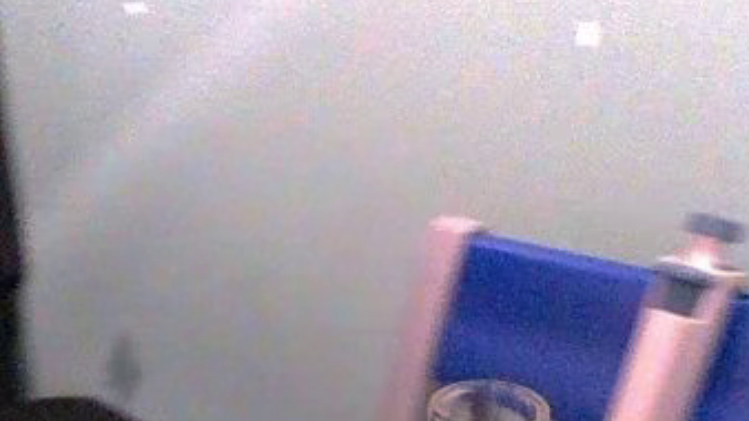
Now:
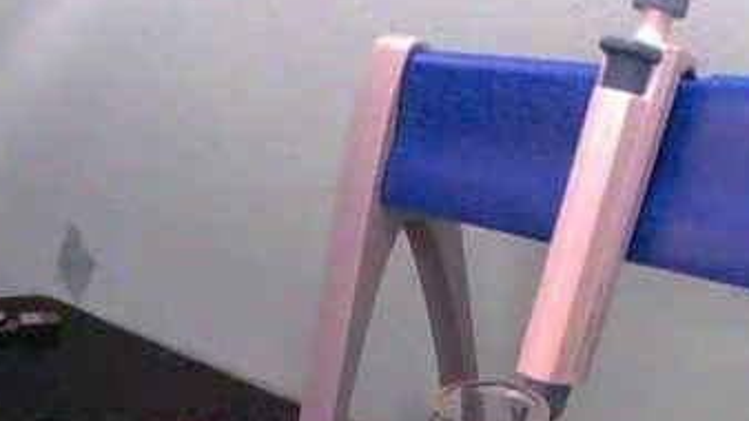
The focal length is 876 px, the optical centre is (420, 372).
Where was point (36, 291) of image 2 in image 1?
[85, 393]
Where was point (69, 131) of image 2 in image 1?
[131, 247]
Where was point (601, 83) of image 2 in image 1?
[652, 302]
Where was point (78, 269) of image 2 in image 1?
[129, 375]
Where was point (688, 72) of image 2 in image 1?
[740, 294]
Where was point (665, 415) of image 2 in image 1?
out of view
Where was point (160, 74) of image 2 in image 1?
[223, 204]
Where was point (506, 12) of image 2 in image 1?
[561, 186]
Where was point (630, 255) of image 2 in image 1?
out of view
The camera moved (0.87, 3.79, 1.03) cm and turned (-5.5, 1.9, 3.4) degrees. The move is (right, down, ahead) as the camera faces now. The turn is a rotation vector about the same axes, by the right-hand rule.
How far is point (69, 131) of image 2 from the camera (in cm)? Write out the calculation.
Match in image 1: (131, 247)
Lens distortion: small
Without the rotation = (131, 247) rotated by (5.5, -1.9, -3.4) degrees = (83, 177)
Shift in y = 177 − 131 = 46 px
Pixels from centre = 177 − 372 = -195 px
Depth = (focal length × move down − pixels from centre × move ahead) / shift = (876 × 3.79 − (-195) × 1.03) / 46 = (3320.04 − (-200.85)) / 46 = 3520.89 / 46 = 76.5 cm
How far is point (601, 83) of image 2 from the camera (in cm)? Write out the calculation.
Match in image 1: (652, 302)
Lens distortion: small
Without the rotation = (652, 302) rotated by (5.5, -1.9, -3.4) degrees = (617, 204)
Shift in y = 204 − 83 = 121 px
Pixels from centre = 204 − 372 = -168 px
Depth = (focal length × move down − pixels from centre × move ahead) / shift = (876 × 3.79 − (-168) × 1.03) / 121 = (3320.04 − (-173.04)) / 121 = 3493.08 / 121 = 28.9 cm
